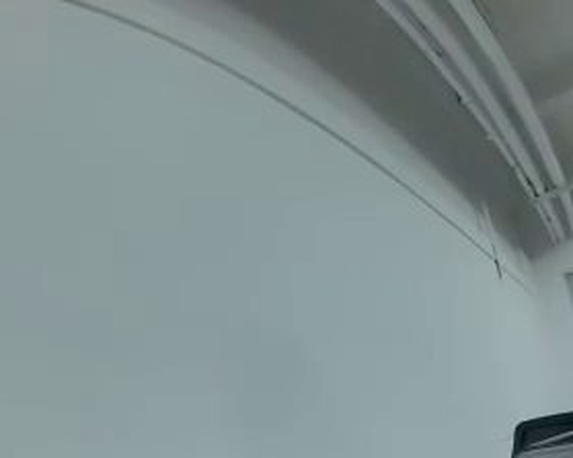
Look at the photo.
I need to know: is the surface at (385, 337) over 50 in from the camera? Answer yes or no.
no
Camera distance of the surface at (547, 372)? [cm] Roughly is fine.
Roughly 161 cm.
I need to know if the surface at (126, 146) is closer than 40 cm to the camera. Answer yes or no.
no
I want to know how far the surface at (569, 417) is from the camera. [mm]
Looks like 416 mm.
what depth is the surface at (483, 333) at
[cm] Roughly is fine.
The depth is 118 cm.
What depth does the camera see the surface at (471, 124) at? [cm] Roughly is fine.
About 251 cm from the camera.
